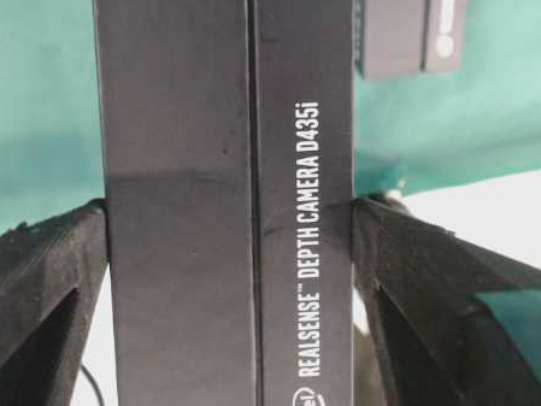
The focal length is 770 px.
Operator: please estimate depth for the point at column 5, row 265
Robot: 119 millimetres
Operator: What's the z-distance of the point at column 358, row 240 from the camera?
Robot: 169 millimetres
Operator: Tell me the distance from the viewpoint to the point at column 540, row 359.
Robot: 94 millimetres
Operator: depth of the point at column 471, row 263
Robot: 124 millimetres
